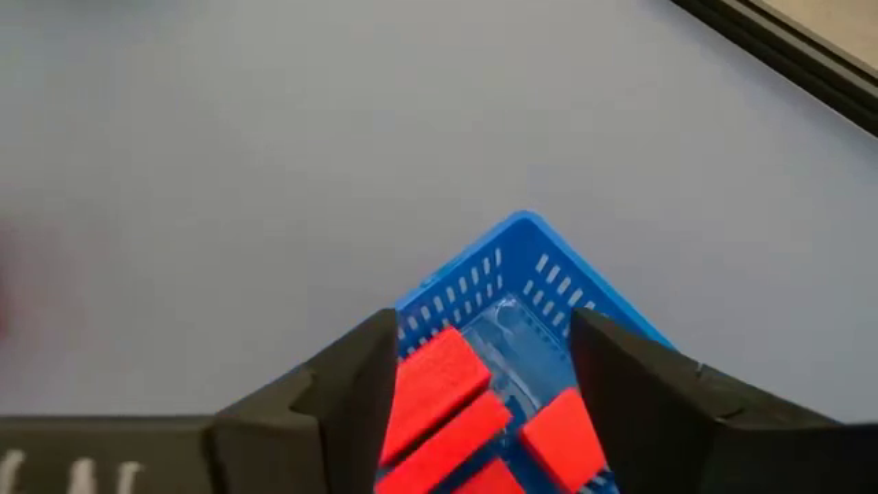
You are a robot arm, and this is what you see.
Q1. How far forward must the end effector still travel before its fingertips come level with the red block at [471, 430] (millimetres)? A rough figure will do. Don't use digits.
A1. Forty-five millimetres

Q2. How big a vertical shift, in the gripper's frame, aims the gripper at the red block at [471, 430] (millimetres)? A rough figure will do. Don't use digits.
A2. Seventy-five millimetres down

